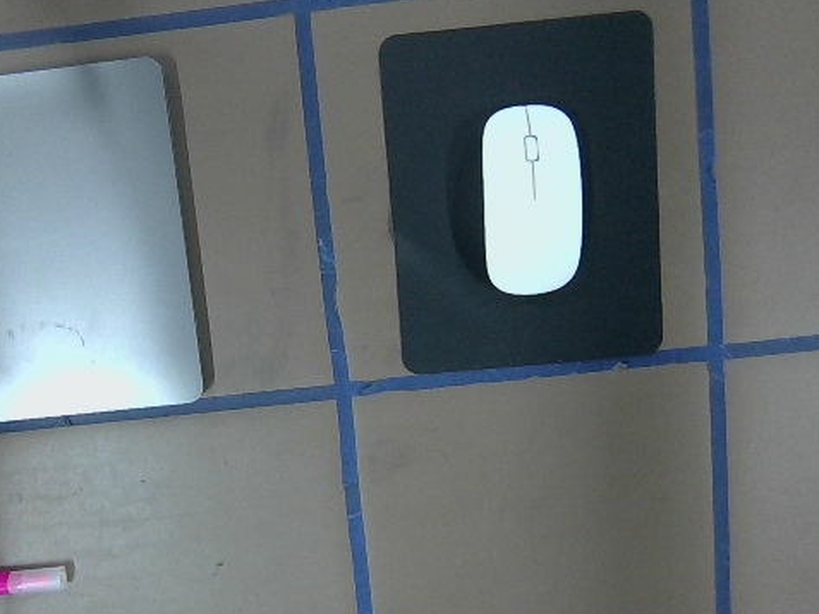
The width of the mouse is 5.9 centimeters.
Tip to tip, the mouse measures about 11.3 centimeters.
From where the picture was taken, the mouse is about 47.3 centimeters away.
